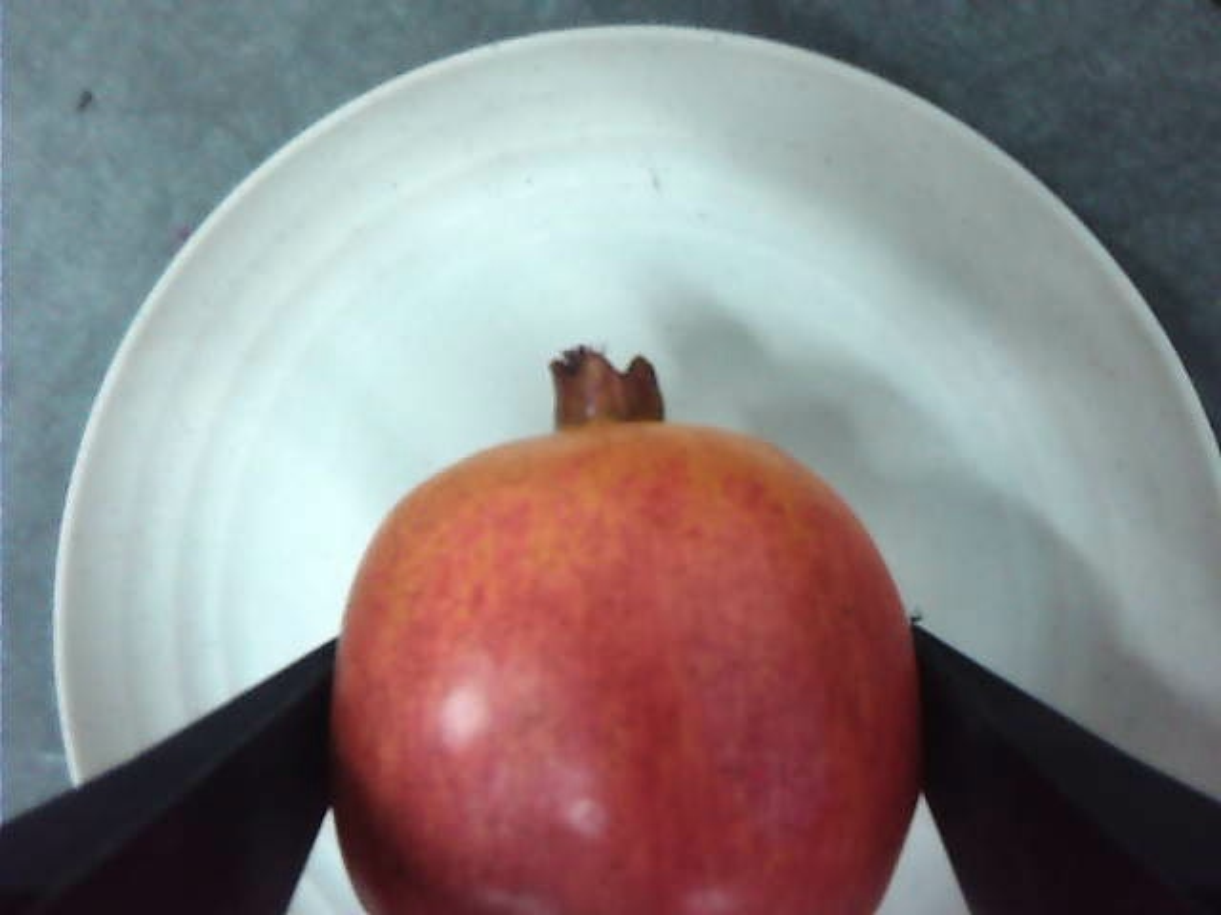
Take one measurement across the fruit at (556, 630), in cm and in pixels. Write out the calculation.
Real size ≈ 6.7 cm
Opposite edges: (342, 630), (909, 630)
Size in the image = 909 - 342 = 567 px
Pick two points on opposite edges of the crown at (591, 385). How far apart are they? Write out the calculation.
Real size ≈ 1.4 cm
Opposite edges: (553, 389), (656, 380)
Size in the image = √((656 - 553)² + (389 - 380)²) = 103 px
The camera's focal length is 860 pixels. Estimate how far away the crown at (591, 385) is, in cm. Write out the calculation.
Depth = focal length × real size / size in the image = 860 × 1.4 / 103 = 11.7 cm
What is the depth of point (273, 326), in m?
0.168
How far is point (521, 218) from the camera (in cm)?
16.4
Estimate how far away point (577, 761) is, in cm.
8.0
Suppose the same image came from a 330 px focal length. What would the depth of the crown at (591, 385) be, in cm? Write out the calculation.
Depth = focal length × real size / size in the image = 330 × 1.4 / 103 = 4.5 cm
